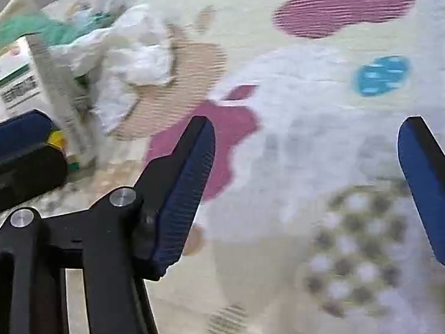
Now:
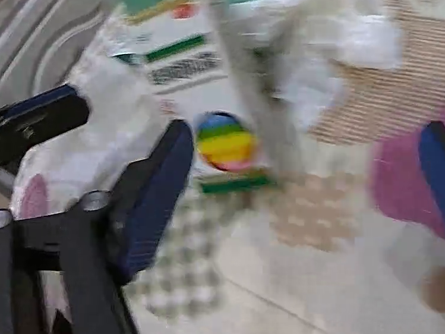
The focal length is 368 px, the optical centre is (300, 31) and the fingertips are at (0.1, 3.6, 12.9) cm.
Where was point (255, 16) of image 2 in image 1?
[70, 53]
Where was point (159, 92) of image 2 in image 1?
[9, 107]
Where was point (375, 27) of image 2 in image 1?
[152, 54]
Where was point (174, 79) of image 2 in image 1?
[15, 97]
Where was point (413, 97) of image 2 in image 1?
[176, 102]
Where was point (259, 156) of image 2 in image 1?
[68, 148]
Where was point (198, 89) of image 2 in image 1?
[28, 102]
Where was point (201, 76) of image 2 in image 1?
[29, 94]
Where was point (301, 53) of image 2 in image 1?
[106, 78]
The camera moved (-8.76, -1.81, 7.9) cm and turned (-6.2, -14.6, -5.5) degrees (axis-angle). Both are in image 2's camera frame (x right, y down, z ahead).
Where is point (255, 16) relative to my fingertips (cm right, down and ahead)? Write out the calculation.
In image 1: (70, 53)
Lens distortion: too large to triangulate
Depth by eye: about 20.9 cm
Right of the camera = (x - centre x) * depth / focal length = (255 - 300) * 20.9 / 368 = -2.6 cm
Down from the camera = (y - centre y) * depth / focal length = (16 - 31) * 20.9 / 368 = -0.9 cm
Offset = (right, down, depth) - fingertips = (-2.6, -0.9, 20.9) - (0.1, 3.6, 12.9) = (-2.7, -4.5, 8.0) cm
Between the fingers? no
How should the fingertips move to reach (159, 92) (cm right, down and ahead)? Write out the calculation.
In image 1: (9, 107)
Lens distortion: too large to triangulate
Depth by eye: about 17.4 cm
Right of the camera: about -7.1 cm
Down from the camera: about 3.1 cm
Offset = (right, down, depth) - fingertips = (-7.1, 3.1, 17.4) - (0.1, 3.6, 12.9) = (-7.2, -0.5, 4.5) cm
Between the fingers? no
